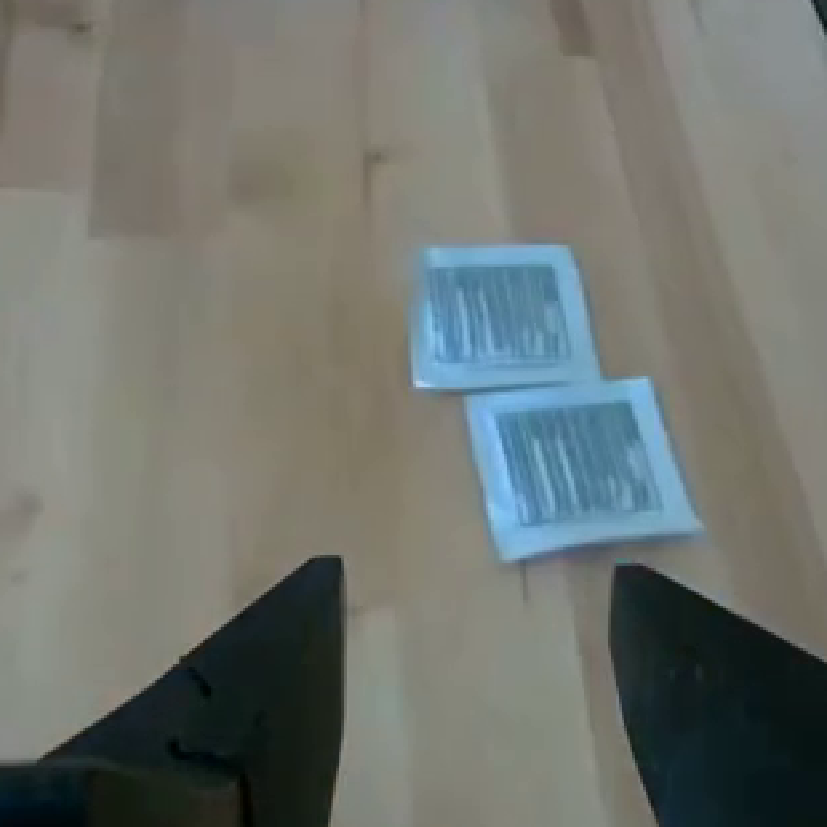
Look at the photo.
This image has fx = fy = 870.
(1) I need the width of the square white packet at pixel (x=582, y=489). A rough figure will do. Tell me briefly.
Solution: Somewhere near 56 mm.
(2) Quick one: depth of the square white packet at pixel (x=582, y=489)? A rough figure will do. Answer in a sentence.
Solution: The camera is 241 mm from the square white packet at pixel (x=582, y=489).
